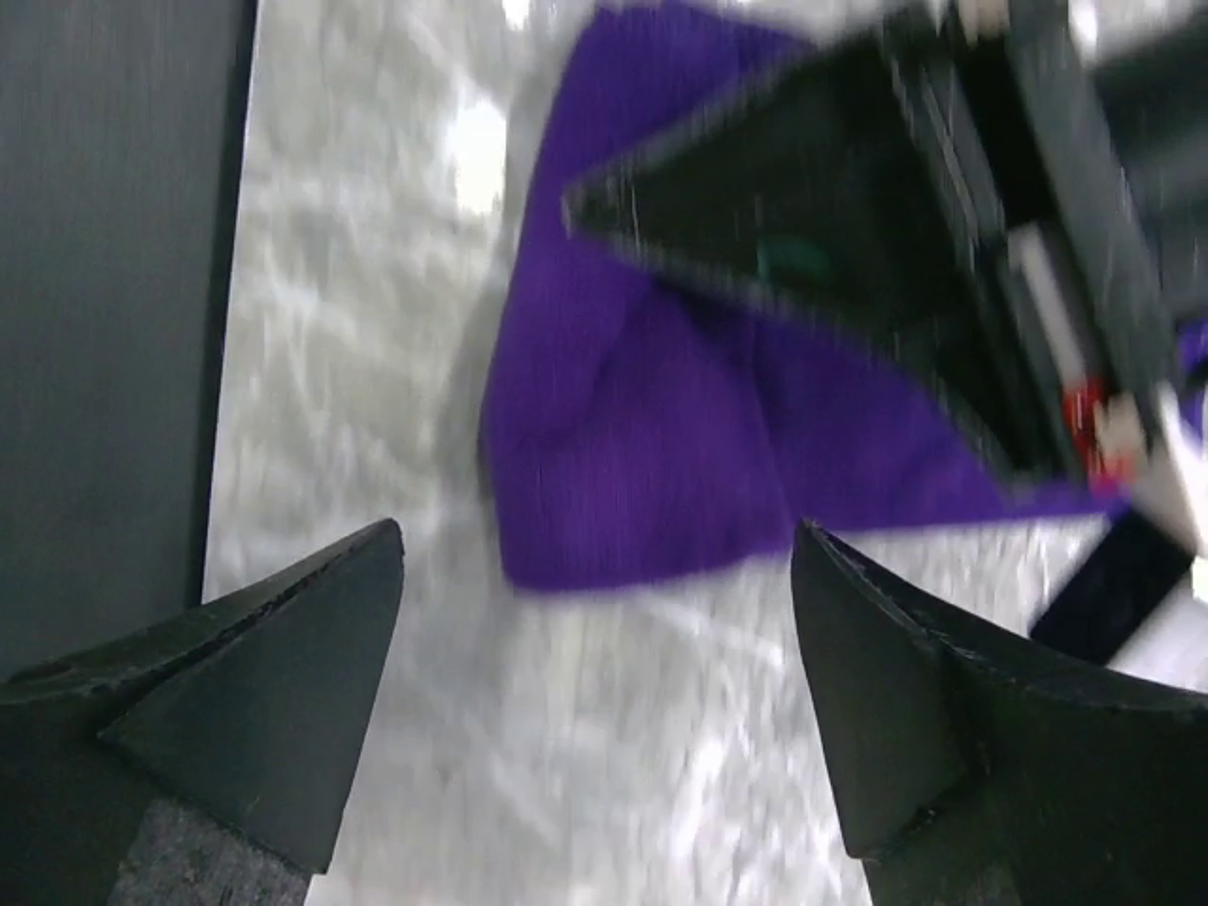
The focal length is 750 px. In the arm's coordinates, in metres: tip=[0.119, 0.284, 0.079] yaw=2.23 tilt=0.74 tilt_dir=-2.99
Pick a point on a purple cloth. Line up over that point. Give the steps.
Purple cloth: at (665, 433)
Where the gripper would land: (541, 494)
Gap right in the picture ≈ 0.035 m
Gap up in the picture ≈ 0.012 m
Picture right, in the arm's axes = (cos(yaw), sin(yaw)) = (cos(2.23), sin(2.23)) = (-0.612, 0.790)
Picture up, in the arm's axes = (-sin(yaw), cos(yaw)) = (-0.790, -0.612)
Move = gap right × picture right + gap up × picture up = 0.035 × (-0.612, 0.790) + 0.012 × (-0.790, -0.612) = (-0.031, 0.020) m
Target = tip + move = (0.119, 0.284) + (-0.031, 0.020) = (0.088, 0.304) m
Distance to move = √((-0.031)² + 0.020²) = 0.037 m
Lined up already (within 0.02 m)? 0.037 ≥ 0.02, so no
